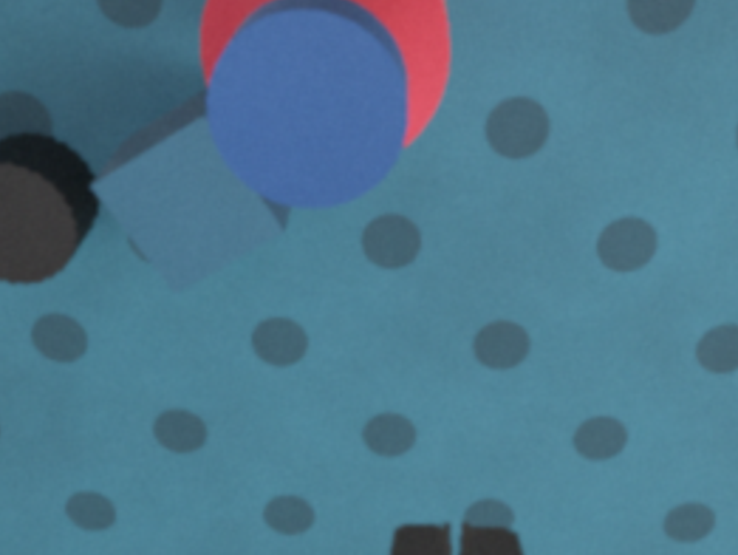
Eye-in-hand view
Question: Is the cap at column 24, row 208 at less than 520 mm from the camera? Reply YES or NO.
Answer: YES

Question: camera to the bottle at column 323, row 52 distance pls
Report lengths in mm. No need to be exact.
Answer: The depth is 151 mm.

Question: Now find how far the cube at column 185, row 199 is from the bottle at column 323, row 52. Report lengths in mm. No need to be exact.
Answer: It's about 105 mm.

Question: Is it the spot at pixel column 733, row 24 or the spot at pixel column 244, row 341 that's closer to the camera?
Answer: I'd say the spot at pixel column 733, row 24.

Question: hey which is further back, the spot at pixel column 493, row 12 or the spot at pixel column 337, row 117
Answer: Probably the spot at pixel column 493, row 12.

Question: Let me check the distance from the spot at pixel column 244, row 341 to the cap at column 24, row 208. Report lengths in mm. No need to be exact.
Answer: Roughly 74 mm in a straight line.

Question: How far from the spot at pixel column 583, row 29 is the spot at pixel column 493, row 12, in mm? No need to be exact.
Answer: Best guess: 23 mm.

